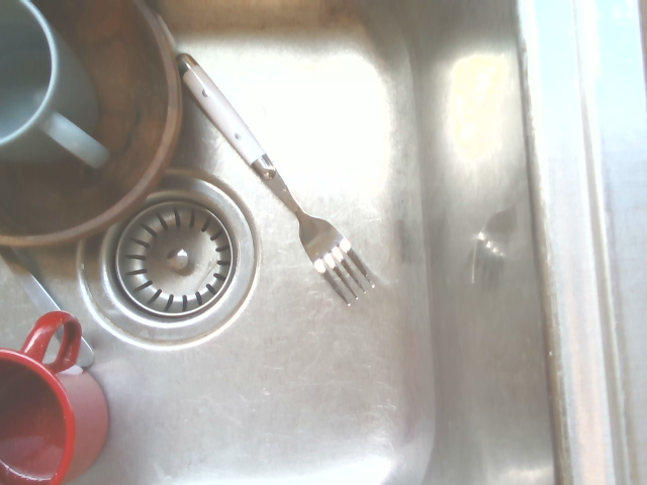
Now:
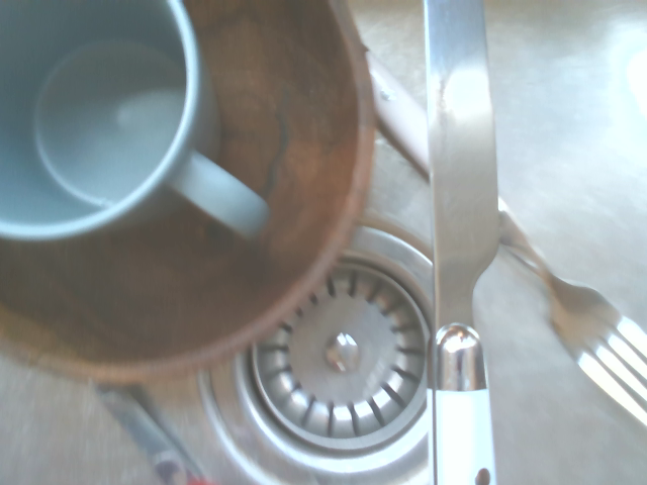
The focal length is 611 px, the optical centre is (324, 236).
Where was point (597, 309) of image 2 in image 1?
[328, 233]
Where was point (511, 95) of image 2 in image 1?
[285, 99]
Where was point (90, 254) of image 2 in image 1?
[10, 181]
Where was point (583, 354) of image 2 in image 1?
[317, 259]
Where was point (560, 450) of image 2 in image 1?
[299, 318]
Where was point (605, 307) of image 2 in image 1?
[333, 231]
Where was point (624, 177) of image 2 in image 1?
[350, 153]
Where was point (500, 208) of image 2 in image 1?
[271, 166]
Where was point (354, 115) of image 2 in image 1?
[168, 101]
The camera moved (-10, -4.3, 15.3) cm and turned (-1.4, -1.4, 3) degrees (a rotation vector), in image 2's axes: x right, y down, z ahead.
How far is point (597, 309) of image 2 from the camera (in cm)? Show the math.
Same point in image 1: (328, 233)
Lens distortion: small
Corrected for the turn = (328, 233) rotated by (1.4, 1.4, -3) degrees = (342, 217)
Shift in x = 342 - 597 = -255 px
Pixels from centre = 342 - 324 = 18 px
Depth = (focal length · move right - pixels from centre · move ahead) / shift = (611 · (-10) - 18 · 15.3) / (-255) = (-6110 - 275.4) / (-255) = -6385.4 / (-255) = 25.0 cm
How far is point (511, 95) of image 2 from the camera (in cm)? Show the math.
Same point in image 1: (285, 99)
Lens distortion: small
Corrected for the turn = (285, 99) rotated by (1.4, 1.4, -3) degrees = (292, 85)
Shift in x = 292 - 511 = -219 px
Pixels from centre = 292 - 324 = -32 px
Depth = (focal length · move right - pixels from centre · move ahead) / shift = (611 · (-10) - (-32) · 15.3) / (-219) = (-6110 - (-489.6)) / (-219) = -5620.4 / (-219) = 25.7 cm
